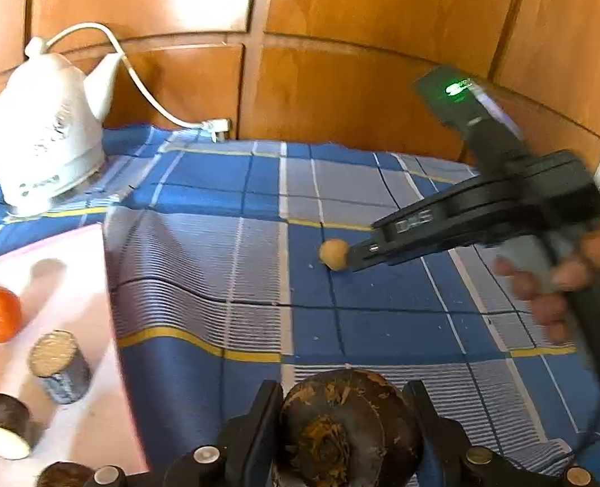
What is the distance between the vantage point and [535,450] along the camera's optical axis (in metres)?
0.150

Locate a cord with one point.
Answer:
(149,97)

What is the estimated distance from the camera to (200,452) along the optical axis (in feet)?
0.235

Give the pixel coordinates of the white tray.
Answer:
(80, 266)

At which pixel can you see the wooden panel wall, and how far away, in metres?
[344,19], 0.417 metres

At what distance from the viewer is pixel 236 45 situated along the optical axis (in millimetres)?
432

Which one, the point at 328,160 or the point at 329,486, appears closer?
the point at 329,486

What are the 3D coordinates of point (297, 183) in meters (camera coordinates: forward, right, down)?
(0.396, -0.003, -0.069)

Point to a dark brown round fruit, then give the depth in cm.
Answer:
[347, 440], 8.4 cm

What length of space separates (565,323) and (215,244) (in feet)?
0.861

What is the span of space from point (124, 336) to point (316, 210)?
0.226 metres

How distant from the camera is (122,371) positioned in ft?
0.527

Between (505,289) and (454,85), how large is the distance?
0.720 ft

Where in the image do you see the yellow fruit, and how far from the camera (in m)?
[334,253], 0.276 m

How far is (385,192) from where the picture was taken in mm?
412

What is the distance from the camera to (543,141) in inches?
21.04

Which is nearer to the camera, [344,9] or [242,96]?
[344,9]

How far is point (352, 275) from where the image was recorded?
0.282 metres

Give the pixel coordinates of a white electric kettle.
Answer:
(46, 160)

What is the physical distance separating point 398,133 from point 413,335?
1.293 feet

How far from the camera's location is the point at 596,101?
46.9 centimetres

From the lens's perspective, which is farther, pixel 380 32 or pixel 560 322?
pixel 380 32

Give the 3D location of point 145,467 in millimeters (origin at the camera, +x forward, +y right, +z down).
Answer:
(113, -70, 91)
